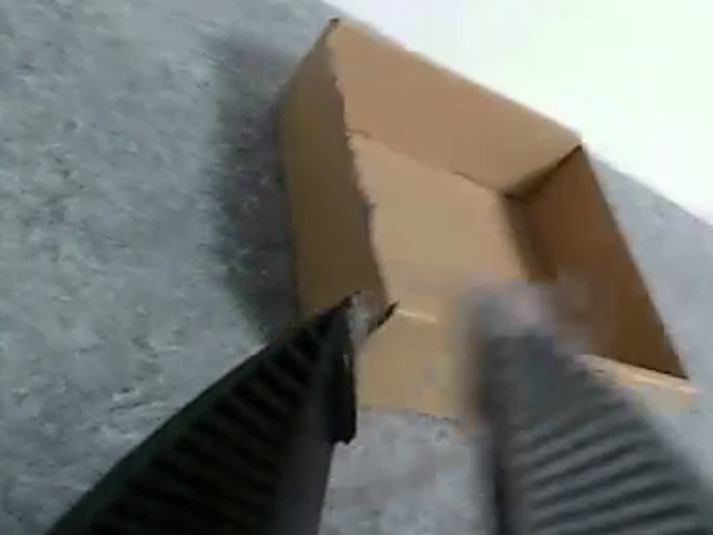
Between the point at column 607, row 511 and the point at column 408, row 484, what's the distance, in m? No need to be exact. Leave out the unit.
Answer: 0.21
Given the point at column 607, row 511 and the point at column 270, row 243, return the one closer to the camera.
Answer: point at column 607, row 511
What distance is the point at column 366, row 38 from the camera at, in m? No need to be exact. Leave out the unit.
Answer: 0.36
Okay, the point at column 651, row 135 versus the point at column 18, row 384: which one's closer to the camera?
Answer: point at column 18, row 384
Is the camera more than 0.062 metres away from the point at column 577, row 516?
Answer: yes
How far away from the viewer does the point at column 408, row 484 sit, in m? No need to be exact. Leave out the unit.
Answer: 0.29
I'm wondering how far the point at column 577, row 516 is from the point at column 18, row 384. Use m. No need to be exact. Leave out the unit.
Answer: 0.18
